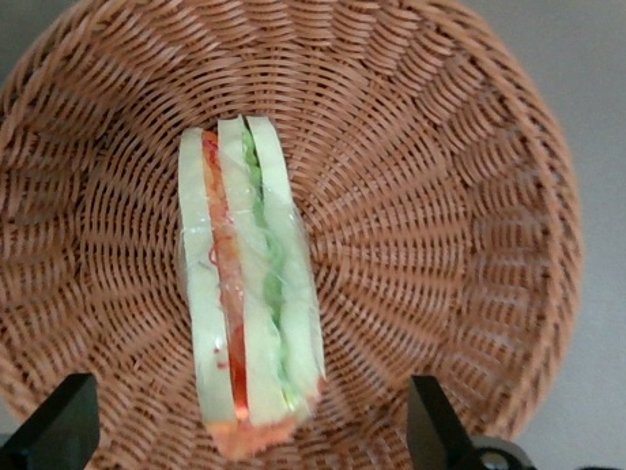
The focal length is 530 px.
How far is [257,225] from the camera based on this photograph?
220 mm

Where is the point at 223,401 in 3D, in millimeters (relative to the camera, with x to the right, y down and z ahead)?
(-31, 57, 184)

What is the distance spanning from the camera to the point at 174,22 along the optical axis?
0.823ft

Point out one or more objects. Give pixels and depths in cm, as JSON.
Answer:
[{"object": "sandwich", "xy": [245, 311], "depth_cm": 19.6}]

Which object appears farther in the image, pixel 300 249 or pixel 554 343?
pixel 554 343

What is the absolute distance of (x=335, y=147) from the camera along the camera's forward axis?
0.277 m

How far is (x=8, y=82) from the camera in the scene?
234 millimetres

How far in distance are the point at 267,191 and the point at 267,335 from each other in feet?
0.226

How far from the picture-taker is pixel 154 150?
279 mm

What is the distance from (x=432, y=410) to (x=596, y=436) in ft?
0.838

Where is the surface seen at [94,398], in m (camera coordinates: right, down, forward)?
(-0.062, 0.046, 0.148)

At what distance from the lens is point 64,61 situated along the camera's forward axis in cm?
23.8

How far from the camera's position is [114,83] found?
0.869ft

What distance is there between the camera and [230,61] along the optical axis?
27.3cm

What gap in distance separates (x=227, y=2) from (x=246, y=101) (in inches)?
1.97

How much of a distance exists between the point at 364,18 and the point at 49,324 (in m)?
0.224

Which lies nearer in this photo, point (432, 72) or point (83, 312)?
point (432, 72)

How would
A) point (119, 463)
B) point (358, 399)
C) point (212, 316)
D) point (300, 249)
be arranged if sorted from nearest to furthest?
point (212, 316) → point (300, 249) → point (119, 463) → point (358, 399)
